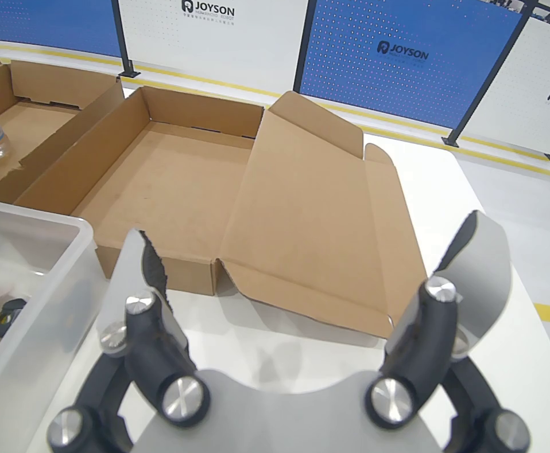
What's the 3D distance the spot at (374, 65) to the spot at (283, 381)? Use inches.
95.5
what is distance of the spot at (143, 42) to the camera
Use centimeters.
224.7
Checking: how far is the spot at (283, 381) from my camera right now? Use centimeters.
26.1
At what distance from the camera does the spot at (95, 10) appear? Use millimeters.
2088
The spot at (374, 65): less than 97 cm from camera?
No
